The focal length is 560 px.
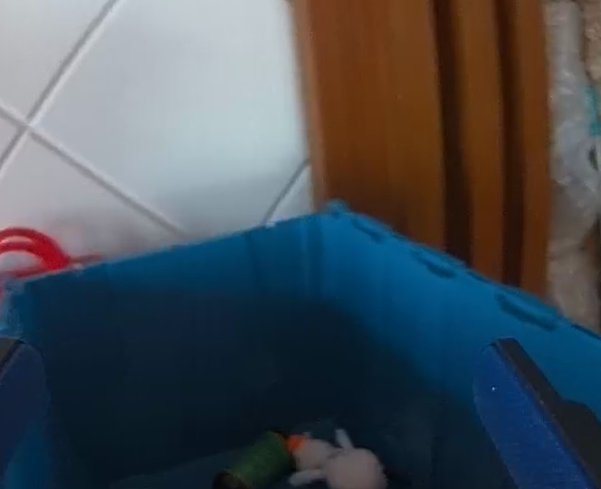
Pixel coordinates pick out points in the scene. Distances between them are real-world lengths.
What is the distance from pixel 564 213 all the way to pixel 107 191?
0.875 meters

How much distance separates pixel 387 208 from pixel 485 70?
0.293 meters

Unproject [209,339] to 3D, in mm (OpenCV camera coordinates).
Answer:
(-106, 113, 652)

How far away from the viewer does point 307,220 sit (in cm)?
67.2

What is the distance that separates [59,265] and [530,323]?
60.7cm

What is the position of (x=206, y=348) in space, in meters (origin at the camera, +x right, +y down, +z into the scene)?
(-0.110, 0.125, 0.652)

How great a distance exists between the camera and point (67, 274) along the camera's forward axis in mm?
567

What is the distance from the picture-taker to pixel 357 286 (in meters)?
0.624

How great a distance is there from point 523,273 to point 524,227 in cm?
10.1

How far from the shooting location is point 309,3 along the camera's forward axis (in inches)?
30.00

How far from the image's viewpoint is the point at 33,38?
0.711m

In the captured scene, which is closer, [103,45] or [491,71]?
[103,45]

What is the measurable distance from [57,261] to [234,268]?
0.886ft

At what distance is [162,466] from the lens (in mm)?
664

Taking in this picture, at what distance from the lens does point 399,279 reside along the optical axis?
544 millimetres

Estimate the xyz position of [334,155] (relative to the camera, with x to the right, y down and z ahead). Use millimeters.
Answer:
(53, -136, 852)

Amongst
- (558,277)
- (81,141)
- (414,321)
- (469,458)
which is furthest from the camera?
(558,277)

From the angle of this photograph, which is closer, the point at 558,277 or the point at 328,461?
the point at 328,461

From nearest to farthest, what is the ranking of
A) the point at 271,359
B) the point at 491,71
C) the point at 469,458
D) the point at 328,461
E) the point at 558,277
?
the point at 469,458 → the point at 328,461 → the point at 271,359 → the point at 491,71 → the point at 558,277

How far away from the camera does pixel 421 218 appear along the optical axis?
920mm

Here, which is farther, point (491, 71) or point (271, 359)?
point (491, 71)

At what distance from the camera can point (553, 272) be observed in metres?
1.125

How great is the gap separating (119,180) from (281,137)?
28.2 cm
